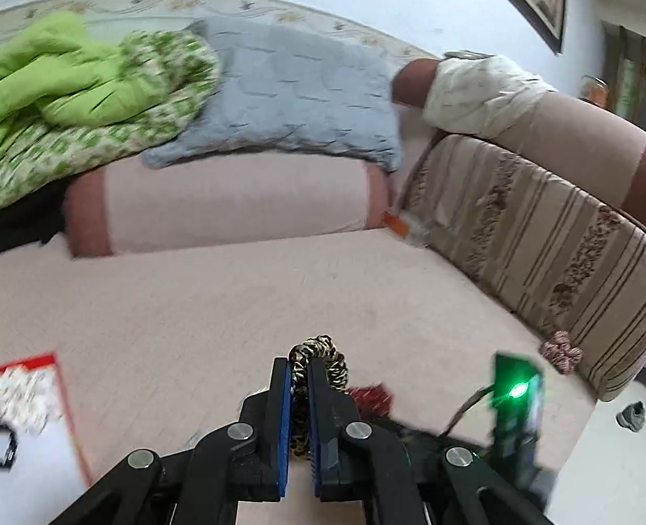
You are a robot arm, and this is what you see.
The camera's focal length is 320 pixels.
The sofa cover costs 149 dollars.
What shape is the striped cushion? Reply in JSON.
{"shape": "rectangular"}
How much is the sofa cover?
149 dollars
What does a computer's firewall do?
It monitors network traffic and blocks connections that aren't allowed.
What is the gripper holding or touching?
A patterned scrunchie-like item
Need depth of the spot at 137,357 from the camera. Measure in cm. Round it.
35
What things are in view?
A sofa with cushions, a green and white cloth, a white cloth, scrunchie-like items, a red-edged white board or tray, a picture frame and a black gripper are in view.
